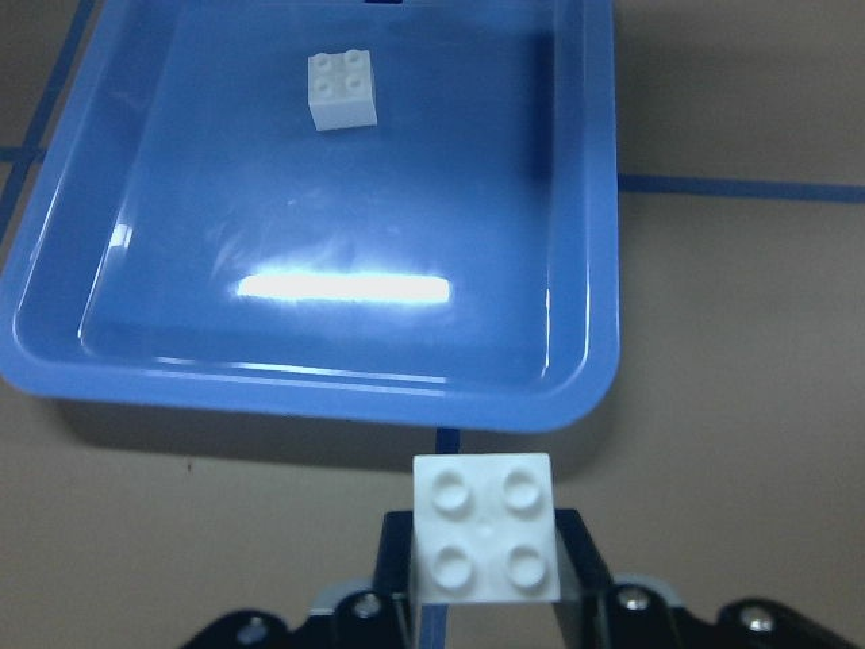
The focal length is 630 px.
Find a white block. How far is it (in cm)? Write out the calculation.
Location: (484, 514)
Endpoints: (486, 454), (486, 602)
Size in pixels = 602 - 454 = 148 px
True size ≈ 3.1 cm
Distance from the camera = focal length · true size / size in pixels = 630 · 3.1 / 148 = 13.2 cm
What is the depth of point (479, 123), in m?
0.325
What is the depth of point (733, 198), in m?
0.301
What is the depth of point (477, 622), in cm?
23.9
